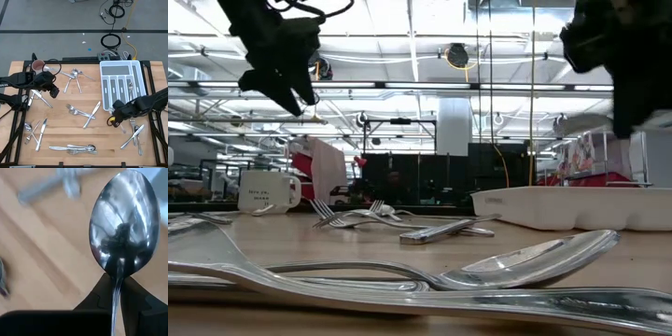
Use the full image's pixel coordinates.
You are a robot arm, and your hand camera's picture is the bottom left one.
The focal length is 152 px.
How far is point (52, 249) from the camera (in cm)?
24.1
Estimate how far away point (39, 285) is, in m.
0.255
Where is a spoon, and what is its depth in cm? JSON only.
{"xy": [124, 223], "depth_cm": 7.7}
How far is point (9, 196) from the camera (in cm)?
25.7
